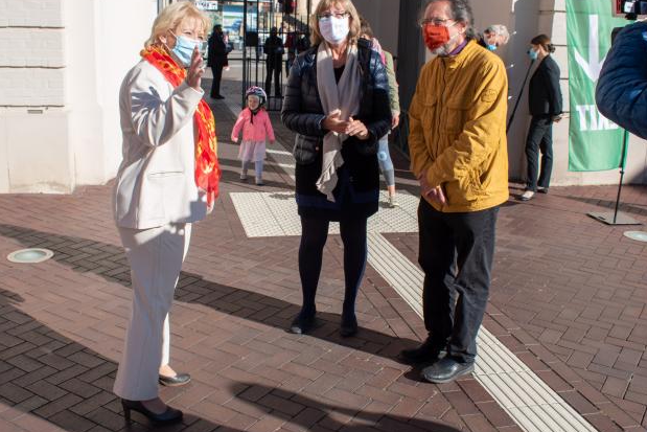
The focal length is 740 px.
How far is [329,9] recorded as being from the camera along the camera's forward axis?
14.4 ft

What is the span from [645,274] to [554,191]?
3.08 m

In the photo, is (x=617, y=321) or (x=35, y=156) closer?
(x=617, y=321)

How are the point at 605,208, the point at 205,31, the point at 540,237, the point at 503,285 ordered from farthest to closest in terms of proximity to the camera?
the point at 605,208
the point at 540,237
the point at 503,285
the point at 205,31

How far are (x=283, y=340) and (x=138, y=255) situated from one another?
1.50 metres

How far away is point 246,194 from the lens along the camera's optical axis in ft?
28.7

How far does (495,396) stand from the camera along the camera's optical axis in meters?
4.09

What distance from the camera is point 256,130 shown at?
9186 mm

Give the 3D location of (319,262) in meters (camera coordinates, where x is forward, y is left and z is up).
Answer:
(4.79, 0.03, -0.30)

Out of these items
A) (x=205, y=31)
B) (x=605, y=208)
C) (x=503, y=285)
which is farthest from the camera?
(x=605, y=208)

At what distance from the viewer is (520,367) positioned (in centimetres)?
448

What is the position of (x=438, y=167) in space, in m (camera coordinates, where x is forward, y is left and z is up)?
(3.93, -0.60, 0.25)

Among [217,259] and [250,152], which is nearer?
[217,259]

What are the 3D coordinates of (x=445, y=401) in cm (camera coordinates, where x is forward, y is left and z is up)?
(403, -66, -99)

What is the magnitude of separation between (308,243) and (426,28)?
156 cm

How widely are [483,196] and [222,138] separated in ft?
30.5

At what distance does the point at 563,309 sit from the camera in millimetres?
5486

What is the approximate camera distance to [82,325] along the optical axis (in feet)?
15.9

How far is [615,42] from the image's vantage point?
2379 mm

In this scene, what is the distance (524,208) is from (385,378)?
4.69 metres

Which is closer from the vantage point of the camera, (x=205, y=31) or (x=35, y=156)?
(x=205, y=31)

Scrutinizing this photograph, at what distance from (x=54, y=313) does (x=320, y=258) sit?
186 centimetres

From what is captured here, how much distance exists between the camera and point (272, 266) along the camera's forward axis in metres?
6.18
